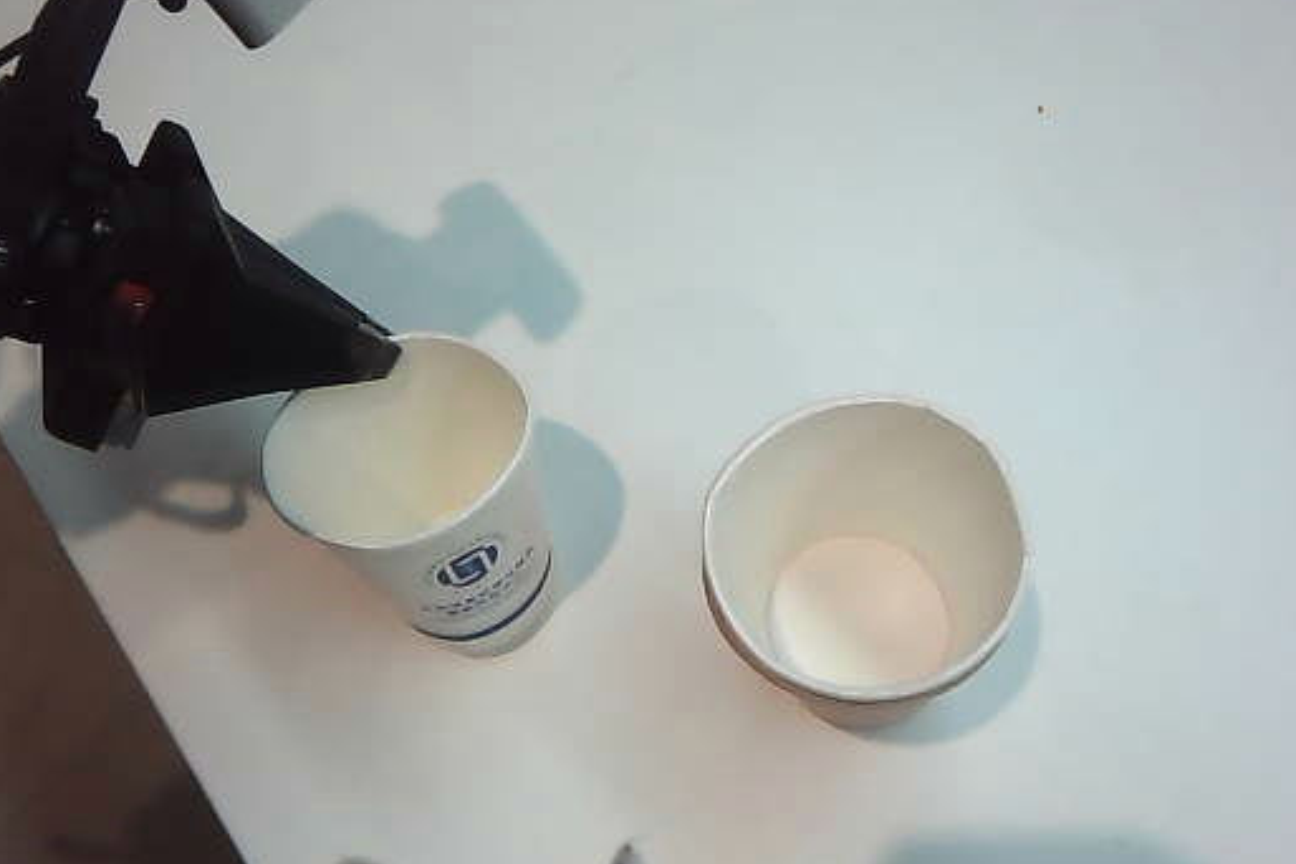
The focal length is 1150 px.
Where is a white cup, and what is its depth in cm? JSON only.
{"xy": [420, 491], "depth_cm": 35.6}
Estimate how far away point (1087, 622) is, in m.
0.35
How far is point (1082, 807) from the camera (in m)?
0.33
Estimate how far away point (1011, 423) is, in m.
0.38
